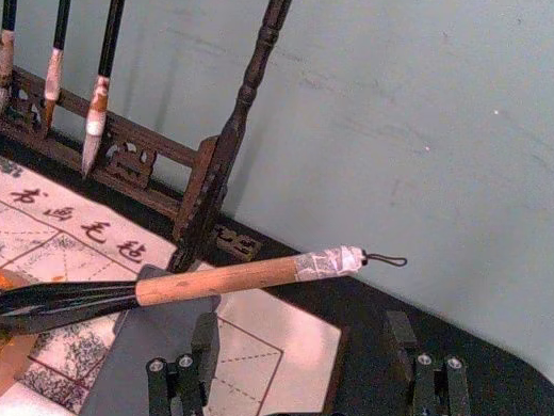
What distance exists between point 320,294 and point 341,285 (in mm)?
36

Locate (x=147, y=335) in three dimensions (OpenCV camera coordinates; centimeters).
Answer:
(-6.4, 6.3, 21.2)

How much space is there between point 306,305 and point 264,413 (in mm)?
122

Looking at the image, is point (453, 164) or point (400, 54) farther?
point (453, 164)

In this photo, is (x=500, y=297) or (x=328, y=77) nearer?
(x=328, y=77)

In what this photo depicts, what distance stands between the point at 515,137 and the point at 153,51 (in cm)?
35.4

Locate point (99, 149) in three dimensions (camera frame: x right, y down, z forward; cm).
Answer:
(-13.7, -4.5, 32.3)

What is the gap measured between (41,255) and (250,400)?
188 millimetres

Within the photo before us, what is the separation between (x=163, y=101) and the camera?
0.443m

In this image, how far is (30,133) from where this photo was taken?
0.341 m

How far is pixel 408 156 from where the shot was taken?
1.282ft

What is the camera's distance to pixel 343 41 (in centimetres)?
36.7

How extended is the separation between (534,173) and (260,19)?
0.283m

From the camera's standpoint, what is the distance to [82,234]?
351 millimetres

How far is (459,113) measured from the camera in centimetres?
36.3

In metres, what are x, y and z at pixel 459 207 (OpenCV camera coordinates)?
(0.174, -0.001, 0.396)

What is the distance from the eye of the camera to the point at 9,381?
0.230 m

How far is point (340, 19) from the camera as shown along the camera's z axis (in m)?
0.360

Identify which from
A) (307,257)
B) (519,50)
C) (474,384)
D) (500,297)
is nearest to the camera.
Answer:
(307,257)

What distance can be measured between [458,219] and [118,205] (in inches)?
12.82

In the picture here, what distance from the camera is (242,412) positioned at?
268 mm

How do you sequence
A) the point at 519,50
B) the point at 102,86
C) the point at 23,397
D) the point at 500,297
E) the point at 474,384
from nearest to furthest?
the point at 23,397, the point at 102,86, the point at 519,50, the point at 474,384, the point at 500,297
